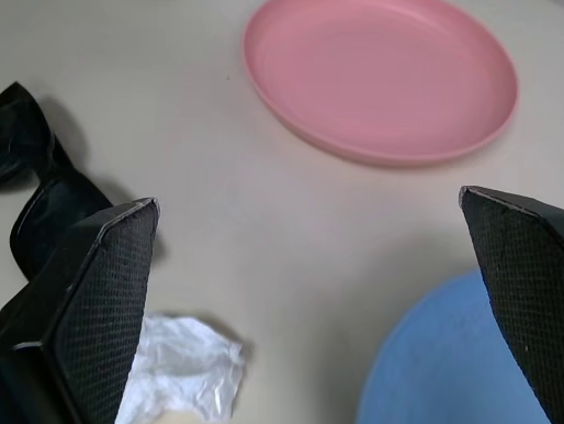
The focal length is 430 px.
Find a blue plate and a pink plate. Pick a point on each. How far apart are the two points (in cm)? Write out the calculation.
Blue plate: pixel (446, 388), depth ≈ 17.9 cm
Pink plate: pixel (380, 73), depth ≈ 32.0 cm
Gap in the image plane ≈ 16.8 cm
Depth gap = 32.0 − 17.9 = 14.1 cm
Total distance = √(gap in the image plane² + depth gap²) = √(16.8² + 14.1²) = 21.9 cm
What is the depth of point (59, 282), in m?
0.062
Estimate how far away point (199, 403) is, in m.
0.170
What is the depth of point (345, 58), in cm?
32.7
